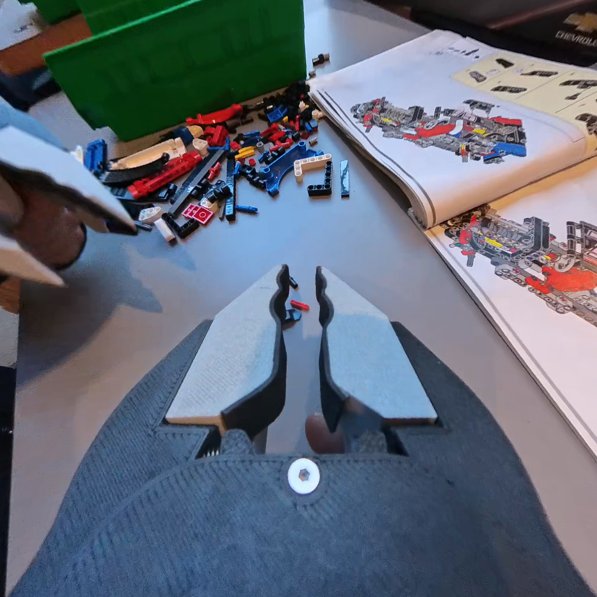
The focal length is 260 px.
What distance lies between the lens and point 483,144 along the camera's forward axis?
21.4 centimetres

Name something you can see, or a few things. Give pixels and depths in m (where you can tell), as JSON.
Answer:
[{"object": "small red pin", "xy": [299, 305], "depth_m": 0.207}, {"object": "open instruction booklet", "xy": [431, 122], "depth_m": 0.245}, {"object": "green bin", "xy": [178, 58], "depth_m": 0.293}, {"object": "black pin", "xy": [293, 281]}]

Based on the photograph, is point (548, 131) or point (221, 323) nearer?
point (221, 323)

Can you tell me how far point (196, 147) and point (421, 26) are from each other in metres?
0.35

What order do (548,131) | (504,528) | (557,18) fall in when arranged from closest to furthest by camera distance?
1. (504,528)
2. (548,131)
3. (557,18)

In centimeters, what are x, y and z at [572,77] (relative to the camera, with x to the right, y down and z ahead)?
(23.6, -19.2, 22.1)

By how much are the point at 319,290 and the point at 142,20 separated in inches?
13.66

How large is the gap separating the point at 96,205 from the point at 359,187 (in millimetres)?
209

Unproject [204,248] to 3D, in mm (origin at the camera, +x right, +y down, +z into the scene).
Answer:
(-91, -49, 256)

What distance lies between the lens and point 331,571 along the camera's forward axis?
4.0 centimetres

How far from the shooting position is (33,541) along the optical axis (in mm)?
176

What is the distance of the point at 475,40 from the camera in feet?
1.06

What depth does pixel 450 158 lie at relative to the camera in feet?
0.70

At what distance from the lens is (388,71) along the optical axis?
1.034 feet

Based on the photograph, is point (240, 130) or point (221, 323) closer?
point (221, 323)

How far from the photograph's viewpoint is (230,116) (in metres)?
0.34

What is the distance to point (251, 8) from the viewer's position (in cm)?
27.1

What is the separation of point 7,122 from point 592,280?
392 millimetres
